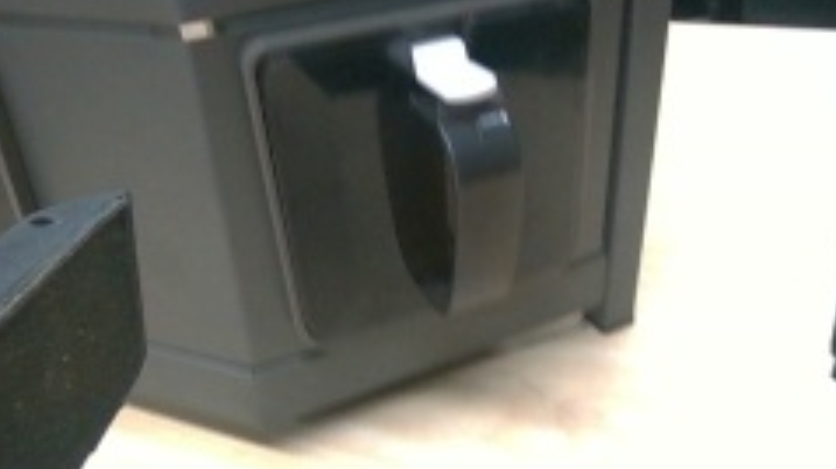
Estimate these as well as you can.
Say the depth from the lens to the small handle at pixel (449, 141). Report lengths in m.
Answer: 0.155
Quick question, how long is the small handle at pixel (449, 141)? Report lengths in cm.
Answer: 6.0
